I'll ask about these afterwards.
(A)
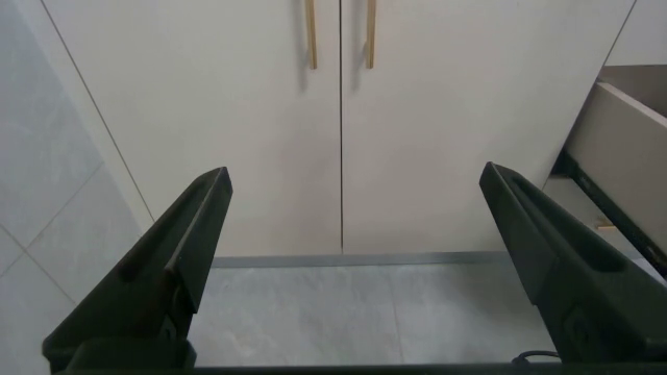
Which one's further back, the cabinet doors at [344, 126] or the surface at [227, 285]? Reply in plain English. The surface at [227, 285] is the farther one.
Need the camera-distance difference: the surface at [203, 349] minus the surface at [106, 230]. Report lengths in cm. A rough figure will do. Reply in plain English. 13 cm more distance.
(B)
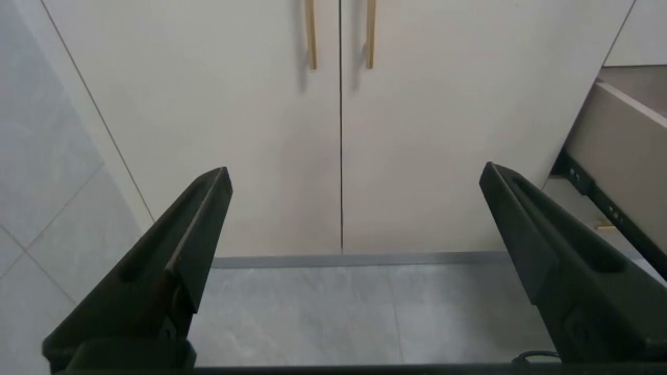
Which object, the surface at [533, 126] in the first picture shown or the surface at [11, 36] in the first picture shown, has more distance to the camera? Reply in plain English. It's the surface at [533, 126] in the first picture shown.
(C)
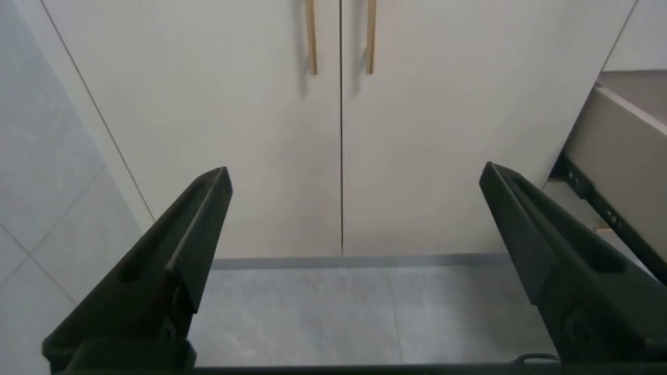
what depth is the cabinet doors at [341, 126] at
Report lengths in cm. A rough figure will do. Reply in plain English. Around 54 cm.
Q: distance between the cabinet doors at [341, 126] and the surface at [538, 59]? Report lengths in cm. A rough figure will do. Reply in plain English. Approximately 30 cm.
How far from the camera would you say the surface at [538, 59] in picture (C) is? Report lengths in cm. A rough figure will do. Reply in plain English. Roughly 47 cm from the viewpoint.
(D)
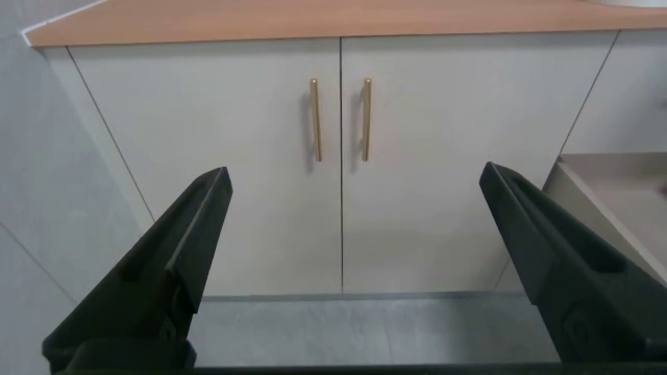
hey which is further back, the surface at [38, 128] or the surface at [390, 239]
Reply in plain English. The surface at [390, 239], it's more distant.
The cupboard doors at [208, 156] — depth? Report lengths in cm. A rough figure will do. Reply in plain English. Close to 57 cm.
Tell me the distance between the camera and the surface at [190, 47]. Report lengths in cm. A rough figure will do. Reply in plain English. The camera is 45 cm from the surface at [190, 47].
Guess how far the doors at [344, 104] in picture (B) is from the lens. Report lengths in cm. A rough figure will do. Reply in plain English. 52 cm or so.
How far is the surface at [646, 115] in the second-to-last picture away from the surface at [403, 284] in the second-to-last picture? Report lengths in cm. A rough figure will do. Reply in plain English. Best guess: 56 cm.
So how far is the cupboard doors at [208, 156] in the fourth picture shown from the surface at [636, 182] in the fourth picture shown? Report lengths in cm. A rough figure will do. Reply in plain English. Close to 82 cm.
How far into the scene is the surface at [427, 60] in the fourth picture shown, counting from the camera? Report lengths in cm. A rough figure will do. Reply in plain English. About 47 cm.
